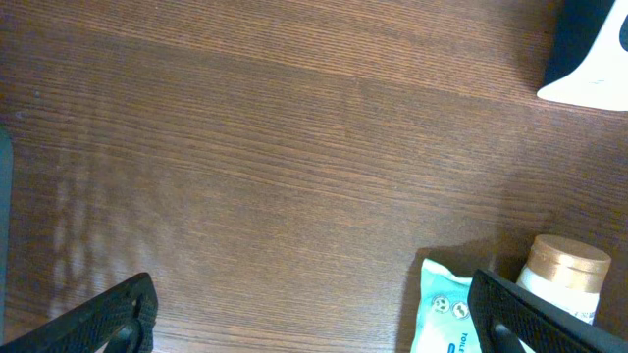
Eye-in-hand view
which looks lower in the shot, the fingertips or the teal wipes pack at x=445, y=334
The teal wipes pack at x=445, y=334
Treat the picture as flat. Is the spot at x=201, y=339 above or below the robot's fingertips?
Below
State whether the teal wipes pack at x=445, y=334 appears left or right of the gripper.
Right
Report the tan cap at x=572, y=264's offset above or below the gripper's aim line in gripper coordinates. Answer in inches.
Down by 3.6 in
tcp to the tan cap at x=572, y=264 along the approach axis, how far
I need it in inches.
4.5 in
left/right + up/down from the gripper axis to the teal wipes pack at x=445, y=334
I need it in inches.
Right by 4.3 in, down by 6.3 in
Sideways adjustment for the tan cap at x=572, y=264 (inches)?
Right by 7.7 in
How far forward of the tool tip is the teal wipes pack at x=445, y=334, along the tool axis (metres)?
0.107 m
